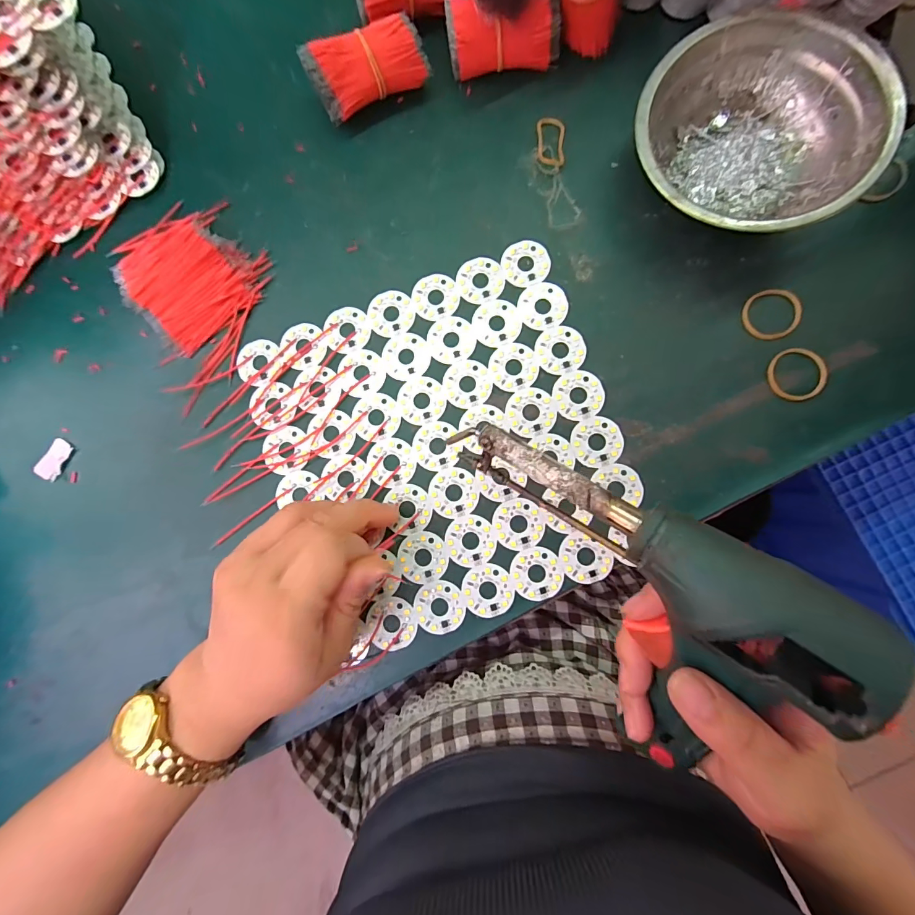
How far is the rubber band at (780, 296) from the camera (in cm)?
24.6
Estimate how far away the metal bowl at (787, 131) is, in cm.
23.6
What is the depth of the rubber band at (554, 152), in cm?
26.7
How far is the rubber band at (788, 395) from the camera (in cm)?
24.1
